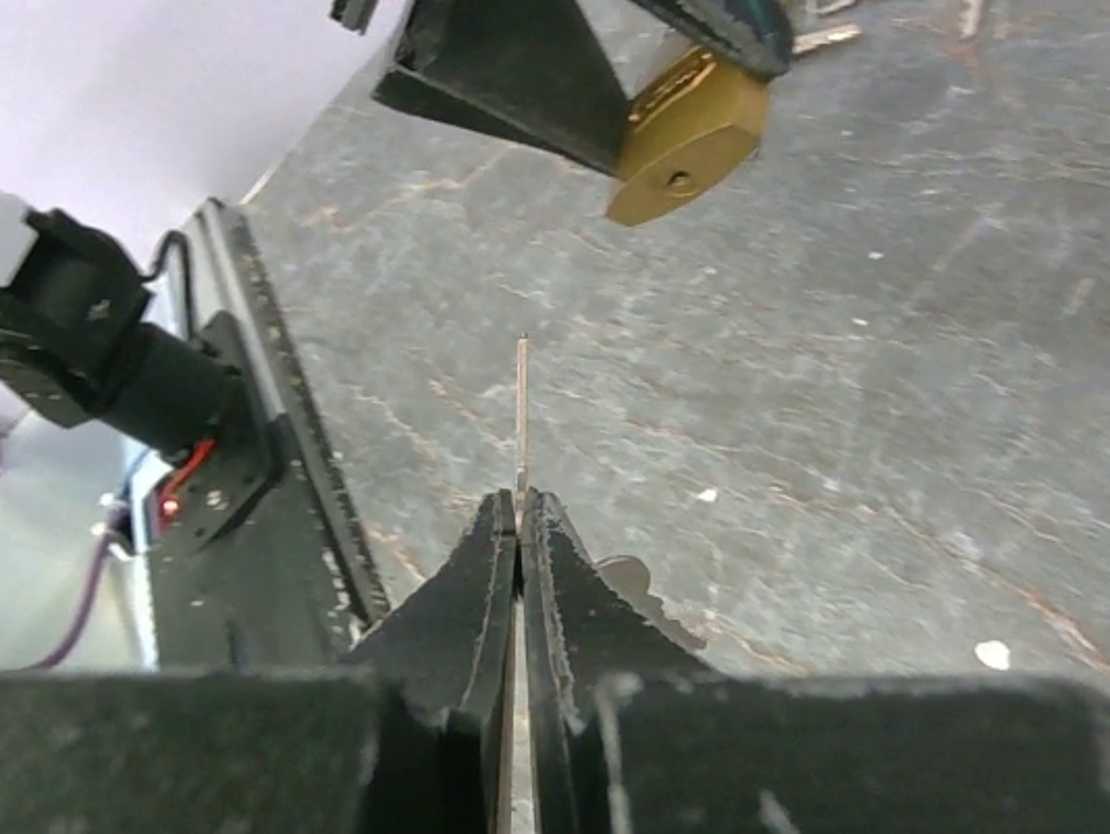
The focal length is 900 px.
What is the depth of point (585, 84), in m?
0.251
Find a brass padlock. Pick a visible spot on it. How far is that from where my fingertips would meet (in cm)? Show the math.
Where the fingertips would meet: pixel (523, 510), depth ≈ 14.9 cm
Brass padlock: pixel (697, 121), depth ≈ 20.8 cm
Forward = object depth - fingertip depth = 20.8 - 14.9 = 5.9 cm
Right of the fingertips ≈ 4.0 cm
Down from the fingertips ≈ -8.3 cm
Straight-line distance = √(forward² + right² + down²) = √(5.9² + 4.0² + (-8.3)²) = 10.9 cm
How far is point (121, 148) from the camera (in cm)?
73.1
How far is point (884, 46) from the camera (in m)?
0.342
